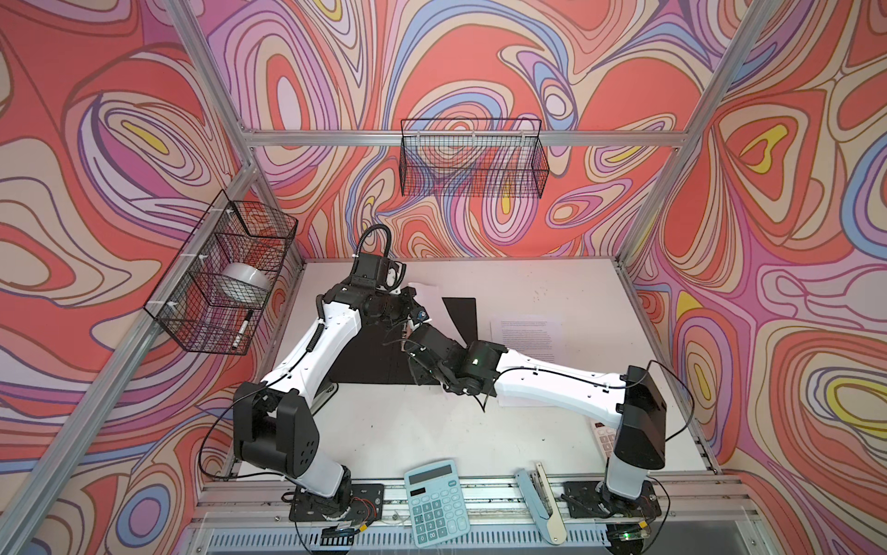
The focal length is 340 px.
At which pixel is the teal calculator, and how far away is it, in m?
(435, 498), 0.734 m
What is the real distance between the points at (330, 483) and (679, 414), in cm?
86.5
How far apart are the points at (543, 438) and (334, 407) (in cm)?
54.4
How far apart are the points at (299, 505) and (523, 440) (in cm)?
53.0
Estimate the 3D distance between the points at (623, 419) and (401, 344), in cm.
67.6
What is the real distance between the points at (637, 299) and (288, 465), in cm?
117.6
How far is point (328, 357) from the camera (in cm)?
51.6
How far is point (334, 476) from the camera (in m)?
0.63
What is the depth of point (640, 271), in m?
1.19
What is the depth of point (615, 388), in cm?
45.9
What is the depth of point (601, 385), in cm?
46.8
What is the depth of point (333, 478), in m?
0.62
